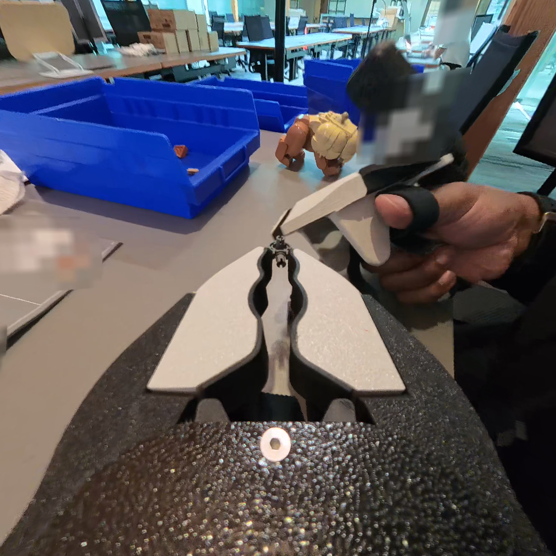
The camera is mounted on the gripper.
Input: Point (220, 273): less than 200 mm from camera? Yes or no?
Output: yes
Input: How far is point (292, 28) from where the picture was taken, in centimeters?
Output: Roughly 470.2 cm from the viewpoint.
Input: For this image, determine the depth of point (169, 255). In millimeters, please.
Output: Around 267 mm.
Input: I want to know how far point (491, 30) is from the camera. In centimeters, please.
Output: It's roughly 288.6 cm from the lens.
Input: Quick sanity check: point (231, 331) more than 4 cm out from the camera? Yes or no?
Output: yes
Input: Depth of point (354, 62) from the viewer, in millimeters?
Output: 734 mm, roughly.
